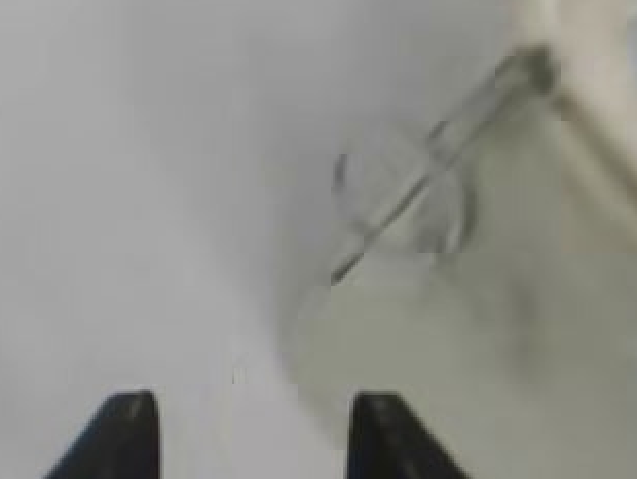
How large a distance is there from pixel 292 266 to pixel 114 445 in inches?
9.66

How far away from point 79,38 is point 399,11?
149mm

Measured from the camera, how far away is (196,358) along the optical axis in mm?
311

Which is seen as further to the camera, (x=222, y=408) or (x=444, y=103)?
(x=444, y=103)

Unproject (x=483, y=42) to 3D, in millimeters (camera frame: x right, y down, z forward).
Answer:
(73, -88, 455)

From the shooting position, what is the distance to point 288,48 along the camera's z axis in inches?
16.02

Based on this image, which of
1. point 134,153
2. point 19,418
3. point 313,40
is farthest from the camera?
point 313,40

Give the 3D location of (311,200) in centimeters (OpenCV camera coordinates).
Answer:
(-0.3, -1.4, 36.6)

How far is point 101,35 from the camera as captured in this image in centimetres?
37.3

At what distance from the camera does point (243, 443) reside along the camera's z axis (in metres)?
0.301

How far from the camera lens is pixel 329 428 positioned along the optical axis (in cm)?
30.6

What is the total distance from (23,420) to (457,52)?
0.254 meters

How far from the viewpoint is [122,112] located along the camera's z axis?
35.6 centimetres

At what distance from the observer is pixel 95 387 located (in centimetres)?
29.4

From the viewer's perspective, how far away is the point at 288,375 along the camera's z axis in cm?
31.9

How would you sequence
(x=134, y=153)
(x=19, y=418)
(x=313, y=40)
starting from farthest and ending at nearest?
1. (x=313, y=40)
2. (x=134, y=153)
3. (x=19, y=418)

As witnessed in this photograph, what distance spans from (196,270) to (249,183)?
1.76 inches

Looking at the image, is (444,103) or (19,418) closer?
(19,418)

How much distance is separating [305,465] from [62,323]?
0.274ft

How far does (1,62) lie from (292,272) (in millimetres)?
127

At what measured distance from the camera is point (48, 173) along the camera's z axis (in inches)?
12.94

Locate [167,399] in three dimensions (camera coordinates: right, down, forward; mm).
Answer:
(-45, 48, 300)
